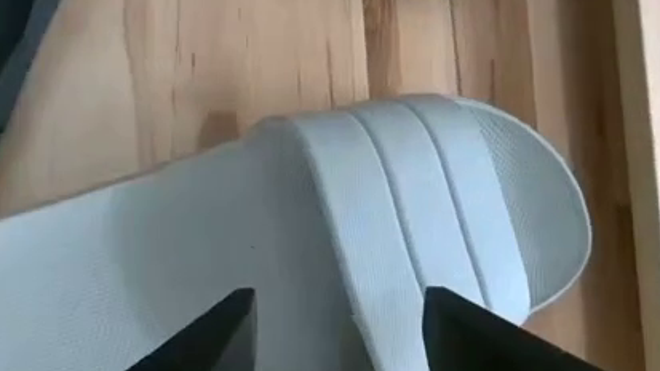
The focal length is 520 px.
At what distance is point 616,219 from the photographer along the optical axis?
0.262m

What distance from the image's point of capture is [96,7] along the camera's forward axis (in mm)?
189

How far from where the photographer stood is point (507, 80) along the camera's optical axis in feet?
0.821

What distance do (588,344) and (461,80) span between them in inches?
5.43

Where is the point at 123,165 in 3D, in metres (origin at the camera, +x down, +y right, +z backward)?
(-0.007, -0.075, -0.185)

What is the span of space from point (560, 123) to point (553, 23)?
1.95 inches

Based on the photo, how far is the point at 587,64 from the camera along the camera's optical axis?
0.268 meters

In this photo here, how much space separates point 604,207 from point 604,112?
4.7cm

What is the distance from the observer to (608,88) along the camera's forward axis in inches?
10.68

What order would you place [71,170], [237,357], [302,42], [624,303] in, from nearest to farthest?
[237,357], [71,170], [302,42], [624,303]

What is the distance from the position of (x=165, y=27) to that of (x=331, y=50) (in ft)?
0.220

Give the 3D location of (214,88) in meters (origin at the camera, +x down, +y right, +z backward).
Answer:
(-0.037, -0.045, -0.201)

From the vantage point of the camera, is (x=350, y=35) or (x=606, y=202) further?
(x=606, y=202)

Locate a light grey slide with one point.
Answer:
(256, 267)

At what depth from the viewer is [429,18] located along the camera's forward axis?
24.0 cm

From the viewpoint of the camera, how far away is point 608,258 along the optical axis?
0.258 metres

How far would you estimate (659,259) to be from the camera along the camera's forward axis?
220 millimetres

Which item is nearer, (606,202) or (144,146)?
(144,146)
